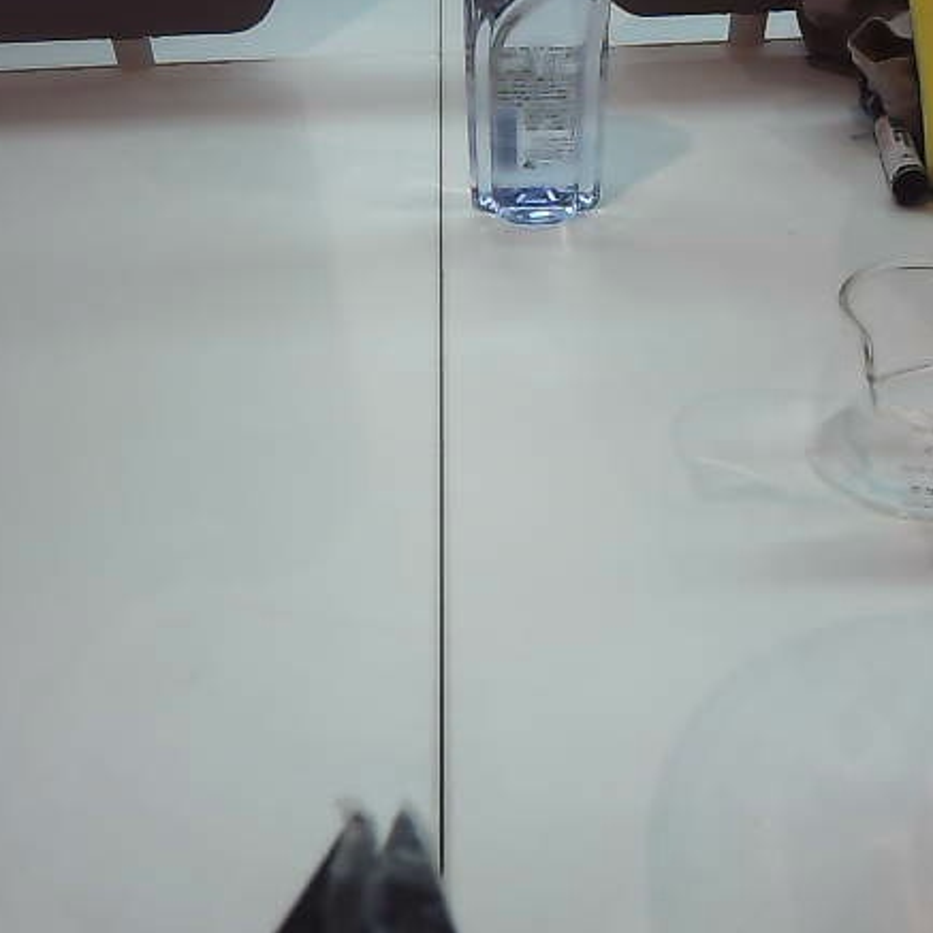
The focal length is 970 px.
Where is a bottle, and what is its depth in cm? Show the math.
Position in the image: (536, 7)
Edge pixels: (468, 84), (603, 84)
Size in the image = 603 - 468 = 135 px
Real size ≈ 5.9 cm
Depth = focal length × real size / size in the image = 970 × 5.9 / 135 = 42.4 cm
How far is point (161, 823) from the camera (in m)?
0.219
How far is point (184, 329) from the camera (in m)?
0.386
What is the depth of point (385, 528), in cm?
29.2
